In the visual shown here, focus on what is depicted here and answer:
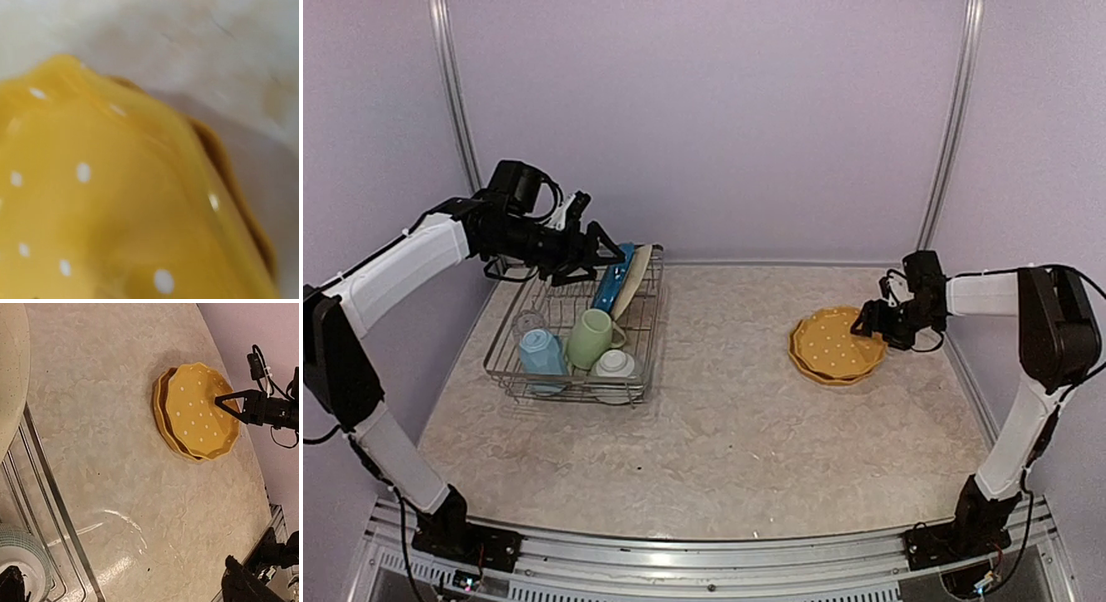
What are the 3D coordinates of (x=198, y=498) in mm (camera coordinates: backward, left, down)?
(-547, -100, 92)

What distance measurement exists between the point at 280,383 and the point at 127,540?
615mm

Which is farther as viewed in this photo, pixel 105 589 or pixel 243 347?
pixel 243 347

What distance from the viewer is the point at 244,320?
0.73 metres

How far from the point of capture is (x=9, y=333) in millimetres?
156

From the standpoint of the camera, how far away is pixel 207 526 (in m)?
0.55

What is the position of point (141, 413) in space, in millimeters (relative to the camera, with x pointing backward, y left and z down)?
(-479, 15, -68)

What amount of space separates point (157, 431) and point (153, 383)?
95 mm

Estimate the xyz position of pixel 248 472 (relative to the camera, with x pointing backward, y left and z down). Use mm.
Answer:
(-721, -271, 54)

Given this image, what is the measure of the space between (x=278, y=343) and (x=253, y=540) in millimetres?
542

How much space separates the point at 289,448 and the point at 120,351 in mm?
592

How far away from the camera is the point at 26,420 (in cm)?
33.3

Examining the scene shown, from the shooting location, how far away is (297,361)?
669 mm

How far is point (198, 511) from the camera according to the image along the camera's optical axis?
0.54 m

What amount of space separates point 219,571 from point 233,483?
0.690 ft

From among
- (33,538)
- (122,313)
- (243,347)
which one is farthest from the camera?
(243,347)

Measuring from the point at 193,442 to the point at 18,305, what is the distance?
41.0cm

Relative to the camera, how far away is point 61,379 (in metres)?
0.38

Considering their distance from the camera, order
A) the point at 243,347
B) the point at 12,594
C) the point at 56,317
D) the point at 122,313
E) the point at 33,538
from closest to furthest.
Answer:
the point at 12,594
the point at 33,538
the point at 56,317
the point at 122,313
the point at 243,347

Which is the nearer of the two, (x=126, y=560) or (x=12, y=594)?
(x=12, y=594)

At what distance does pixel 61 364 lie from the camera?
38.6 centimetres

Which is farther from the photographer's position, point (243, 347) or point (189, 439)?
point (243, 347)

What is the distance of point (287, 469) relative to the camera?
79.4 cm
